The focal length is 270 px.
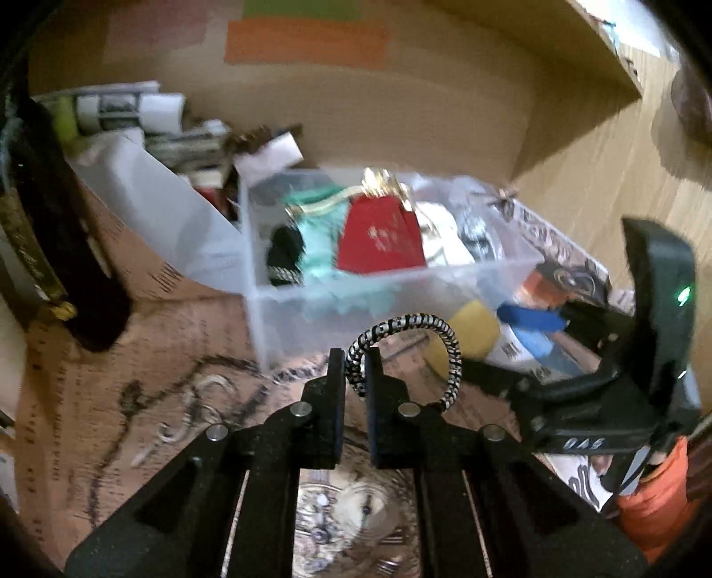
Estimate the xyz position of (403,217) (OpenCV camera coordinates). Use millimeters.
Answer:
(38, -56, 213)

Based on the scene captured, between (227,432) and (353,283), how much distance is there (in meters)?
0.096

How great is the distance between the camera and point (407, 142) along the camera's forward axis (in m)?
0.371

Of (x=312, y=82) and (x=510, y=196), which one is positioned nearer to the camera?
(x=312, y=82)

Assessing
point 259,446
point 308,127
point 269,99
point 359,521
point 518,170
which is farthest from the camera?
point 518,170

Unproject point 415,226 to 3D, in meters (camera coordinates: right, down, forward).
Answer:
(0.049, -0.050, 0.218)

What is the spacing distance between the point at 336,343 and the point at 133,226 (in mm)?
196

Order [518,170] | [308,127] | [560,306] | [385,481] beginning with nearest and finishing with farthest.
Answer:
[385,481] → [560,306] → [308,127] → [518,170]

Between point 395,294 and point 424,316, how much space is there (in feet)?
0.139

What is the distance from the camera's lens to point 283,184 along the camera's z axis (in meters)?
0.249

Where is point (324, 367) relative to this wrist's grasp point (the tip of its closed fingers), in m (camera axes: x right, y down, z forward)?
(-0.022, 0.021, 0.055)

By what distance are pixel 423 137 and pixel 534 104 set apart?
0.869 ft

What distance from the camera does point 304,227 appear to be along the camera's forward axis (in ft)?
0.655

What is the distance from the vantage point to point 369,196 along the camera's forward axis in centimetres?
20.5

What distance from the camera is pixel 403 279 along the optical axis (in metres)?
0.156

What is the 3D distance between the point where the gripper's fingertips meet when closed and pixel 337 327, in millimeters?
42

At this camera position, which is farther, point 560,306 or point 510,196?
point 510,196

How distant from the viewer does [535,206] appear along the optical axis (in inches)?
16.78

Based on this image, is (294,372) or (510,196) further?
(510,196)

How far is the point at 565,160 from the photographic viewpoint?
0.333m

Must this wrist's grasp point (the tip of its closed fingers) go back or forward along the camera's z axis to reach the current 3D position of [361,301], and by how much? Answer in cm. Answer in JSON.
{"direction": "forward", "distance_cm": 2.7}

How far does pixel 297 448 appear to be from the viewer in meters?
0.066

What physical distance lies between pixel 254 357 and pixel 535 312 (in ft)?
0.708

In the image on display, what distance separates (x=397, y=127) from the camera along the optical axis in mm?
349

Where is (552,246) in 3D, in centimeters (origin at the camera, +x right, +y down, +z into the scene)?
(36.0, -7.6, 40.5)

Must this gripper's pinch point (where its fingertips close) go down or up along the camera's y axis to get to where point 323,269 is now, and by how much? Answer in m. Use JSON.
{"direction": "up", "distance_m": 0.047}

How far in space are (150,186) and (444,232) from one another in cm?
26.5
